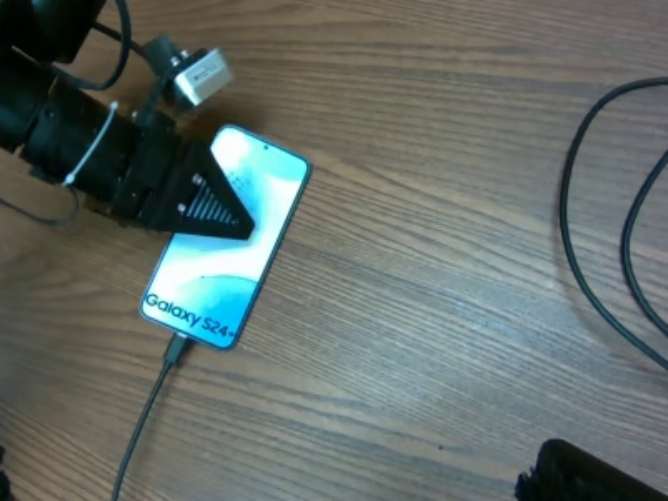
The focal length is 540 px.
[request] Distance of the spot at (642, 80) from the lens? I need it in meters.
[reply] about 0.394 metres
[request] i need the depth for the spot at (587, 347)
I need it in meters.
[reply] about 0.362 metres
[request] In this image, is the spot at (390, 128) over 0.9 metres away from the camera? Answer yes or no.
[reply] no
